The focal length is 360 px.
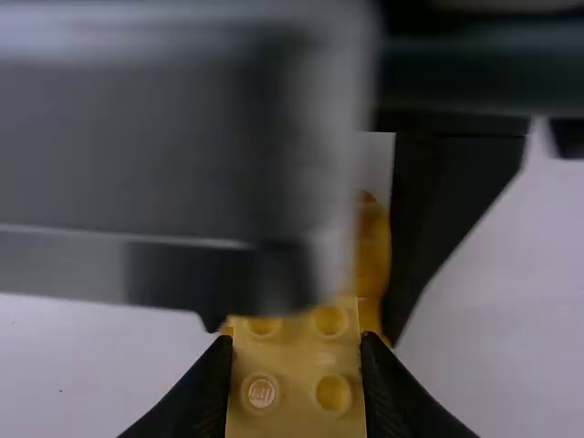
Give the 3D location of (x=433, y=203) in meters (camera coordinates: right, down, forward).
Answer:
(0.033, -0.005, 0.084)

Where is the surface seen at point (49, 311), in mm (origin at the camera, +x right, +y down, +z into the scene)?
(-102, 37, 149)

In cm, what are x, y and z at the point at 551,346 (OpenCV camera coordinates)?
(9.5, 4.5, 13.1)

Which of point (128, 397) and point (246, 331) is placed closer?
point (246, 331)

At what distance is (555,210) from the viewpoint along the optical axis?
15.0cm

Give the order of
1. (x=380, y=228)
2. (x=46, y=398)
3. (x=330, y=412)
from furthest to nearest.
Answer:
(x=46, y=398), (x=380, y=228), (x=330, y=412)

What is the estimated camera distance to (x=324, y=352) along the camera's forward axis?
88 mm

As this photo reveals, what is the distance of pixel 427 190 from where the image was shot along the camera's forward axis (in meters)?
0.08

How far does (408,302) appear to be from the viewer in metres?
0.11

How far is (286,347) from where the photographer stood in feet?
0.29

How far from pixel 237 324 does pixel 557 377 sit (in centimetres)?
11.8

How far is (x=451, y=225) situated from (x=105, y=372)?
13.6 cm

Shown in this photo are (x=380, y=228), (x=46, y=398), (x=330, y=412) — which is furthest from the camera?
(x=46, y=398)

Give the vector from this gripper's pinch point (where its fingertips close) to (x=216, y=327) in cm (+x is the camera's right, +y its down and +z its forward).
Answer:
(-2.9, 0.4, 3.8)

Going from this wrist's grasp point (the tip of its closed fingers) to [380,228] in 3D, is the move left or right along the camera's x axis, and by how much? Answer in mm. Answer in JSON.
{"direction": "right", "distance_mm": 28}

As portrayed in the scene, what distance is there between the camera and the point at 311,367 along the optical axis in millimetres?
86

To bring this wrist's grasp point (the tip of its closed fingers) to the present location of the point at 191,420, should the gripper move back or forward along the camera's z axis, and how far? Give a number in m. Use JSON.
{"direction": "back", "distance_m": 0.035}

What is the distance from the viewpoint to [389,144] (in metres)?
0.17

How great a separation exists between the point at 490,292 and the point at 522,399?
3.8 centimetres

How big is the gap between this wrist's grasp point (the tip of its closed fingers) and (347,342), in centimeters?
1.5

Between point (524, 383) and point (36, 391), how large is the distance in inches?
7.20

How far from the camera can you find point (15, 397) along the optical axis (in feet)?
0.45

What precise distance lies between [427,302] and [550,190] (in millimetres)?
75

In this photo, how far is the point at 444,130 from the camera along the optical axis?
0.240 feet

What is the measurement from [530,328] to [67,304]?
0.19 m

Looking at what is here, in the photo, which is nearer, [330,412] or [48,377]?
[330,412]

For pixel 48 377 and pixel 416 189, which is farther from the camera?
pixel 48 377
